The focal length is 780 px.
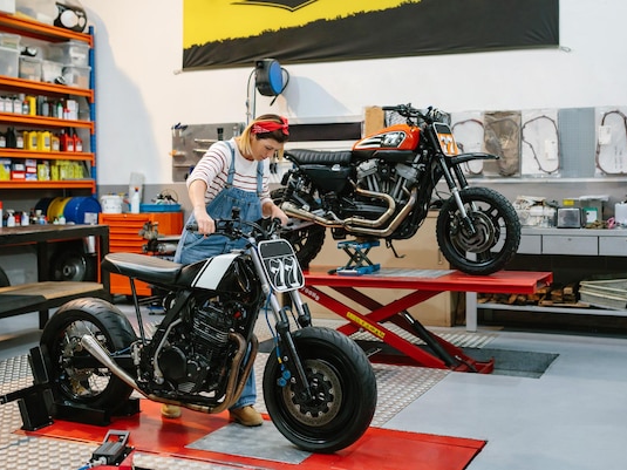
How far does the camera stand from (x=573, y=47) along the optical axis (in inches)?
258

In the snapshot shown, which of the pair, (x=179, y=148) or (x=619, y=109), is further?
(x=179, y=148)

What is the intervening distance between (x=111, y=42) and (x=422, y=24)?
359cm

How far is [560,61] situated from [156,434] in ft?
15.7

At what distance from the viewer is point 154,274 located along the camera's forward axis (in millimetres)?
3503

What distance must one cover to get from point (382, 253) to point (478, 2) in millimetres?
2379

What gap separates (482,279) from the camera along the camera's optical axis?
4830 mm

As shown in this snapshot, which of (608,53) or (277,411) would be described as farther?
(608,53)

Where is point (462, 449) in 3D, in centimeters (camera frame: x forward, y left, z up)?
(336, -65, -93)

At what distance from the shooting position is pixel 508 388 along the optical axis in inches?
178

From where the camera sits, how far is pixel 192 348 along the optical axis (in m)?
3.43

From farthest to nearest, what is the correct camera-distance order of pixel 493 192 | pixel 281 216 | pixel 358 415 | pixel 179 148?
pixel 179 148 > pixel 493 192 > pixel 281 216 > pixel 358 415

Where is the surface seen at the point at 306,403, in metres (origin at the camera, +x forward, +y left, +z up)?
(3.24, 0.03, -0.70)

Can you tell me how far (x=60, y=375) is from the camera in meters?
3.89

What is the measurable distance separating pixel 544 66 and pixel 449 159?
2021 millimetres

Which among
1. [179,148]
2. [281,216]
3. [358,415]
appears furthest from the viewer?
[179,148]

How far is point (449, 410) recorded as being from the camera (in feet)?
13.3

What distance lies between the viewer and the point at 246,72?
7997 mm

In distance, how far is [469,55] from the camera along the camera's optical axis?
696cm

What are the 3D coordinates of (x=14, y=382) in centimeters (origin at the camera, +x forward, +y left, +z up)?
(472, 180, -89)

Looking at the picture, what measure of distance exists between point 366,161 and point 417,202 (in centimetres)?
51

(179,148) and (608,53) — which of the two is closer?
(608,53)

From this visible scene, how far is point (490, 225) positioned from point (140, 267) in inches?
97.2
